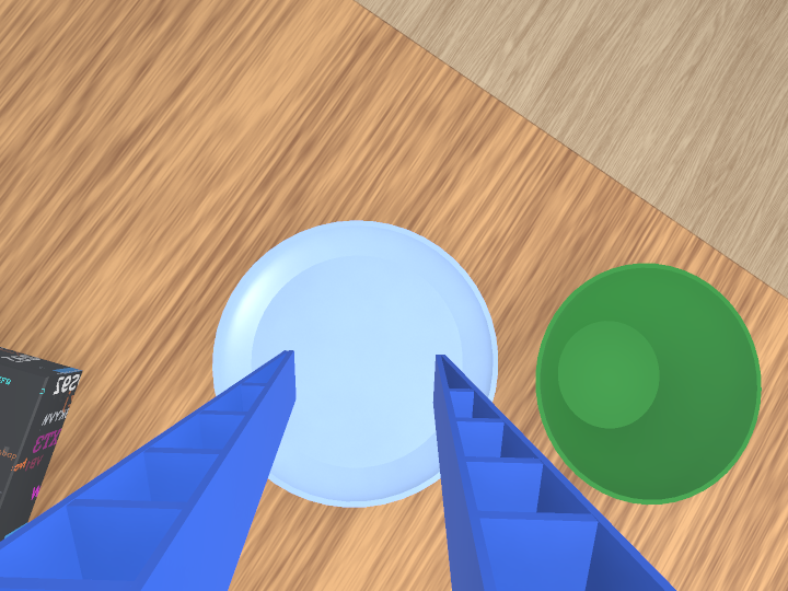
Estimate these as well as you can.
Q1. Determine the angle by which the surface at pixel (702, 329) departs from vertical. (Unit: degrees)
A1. 35

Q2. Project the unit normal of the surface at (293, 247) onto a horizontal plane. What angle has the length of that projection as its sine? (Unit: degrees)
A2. 34

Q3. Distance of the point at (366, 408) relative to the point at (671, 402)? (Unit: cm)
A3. 17.1

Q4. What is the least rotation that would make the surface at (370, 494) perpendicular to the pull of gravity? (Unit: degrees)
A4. 35

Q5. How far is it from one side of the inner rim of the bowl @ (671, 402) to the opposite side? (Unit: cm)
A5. 11.3

